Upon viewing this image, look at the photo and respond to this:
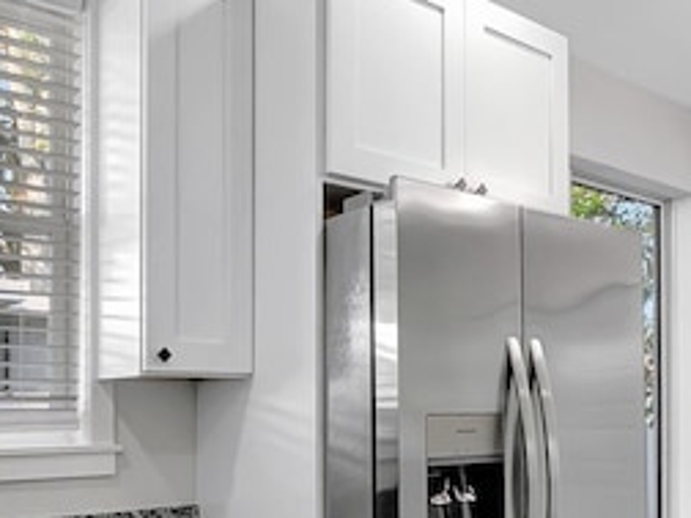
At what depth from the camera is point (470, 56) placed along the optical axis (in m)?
2.47

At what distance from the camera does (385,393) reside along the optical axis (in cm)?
189

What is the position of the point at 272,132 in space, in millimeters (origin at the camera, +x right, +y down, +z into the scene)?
(-185, -315, 2292)

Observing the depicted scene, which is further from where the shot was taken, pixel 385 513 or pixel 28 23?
pixel 28 23

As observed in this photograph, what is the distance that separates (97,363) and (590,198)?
9.49 feet

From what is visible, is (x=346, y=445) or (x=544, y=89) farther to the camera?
(x=544, y=89)

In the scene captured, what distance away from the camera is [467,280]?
2056mm

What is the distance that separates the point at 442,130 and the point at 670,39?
1900 mm

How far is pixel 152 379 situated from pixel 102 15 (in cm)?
100

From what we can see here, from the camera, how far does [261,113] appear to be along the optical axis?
7.71 ft

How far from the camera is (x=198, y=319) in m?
2.19

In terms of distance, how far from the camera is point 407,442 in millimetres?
1889

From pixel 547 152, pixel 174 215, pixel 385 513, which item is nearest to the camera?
pixel 385 513

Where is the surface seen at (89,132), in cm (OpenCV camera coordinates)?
(-70, -34, 247)

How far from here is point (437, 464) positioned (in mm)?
1989

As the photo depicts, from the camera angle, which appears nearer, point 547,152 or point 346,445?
point 346,445

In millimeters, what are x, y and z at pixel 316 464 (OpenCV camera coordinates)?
(-68, 493, 2021)

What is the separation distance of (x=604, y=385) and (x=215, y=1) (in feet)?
4.78

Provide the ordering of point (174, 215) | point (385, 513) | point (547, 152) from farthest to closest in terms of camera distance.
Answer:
point (547, 152), point (174, 215), point (385, 513)

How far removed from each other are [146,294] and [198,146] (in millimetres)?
417

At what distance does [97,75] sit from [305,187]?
74cm

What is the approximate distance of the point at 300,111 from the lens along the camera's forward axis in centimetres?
219

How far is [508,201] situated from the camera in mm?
2400
